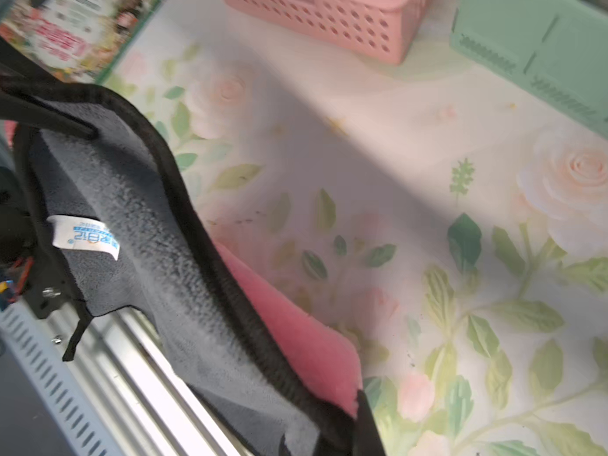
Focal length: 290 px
### please estimate depth for point x=342, y=34
12.1 inches

### please estimate depth for point x=65, y=421
13.8 inches

### please estimate depth for point x=41, y=449
13.9 inches

### please estimate depth for point x=359, y=64
13.0 inches

### please estimate depth for point x=327, y=98
13.2 inches

### please estimate depth for point x=484, y=440
9.2 inches

### Checking: how far is point x=548, y=423 from my camera right now?
8.7 inches

### How much is the distance from point x=359, y=64 to point x=65, y=421?
19.2 inches

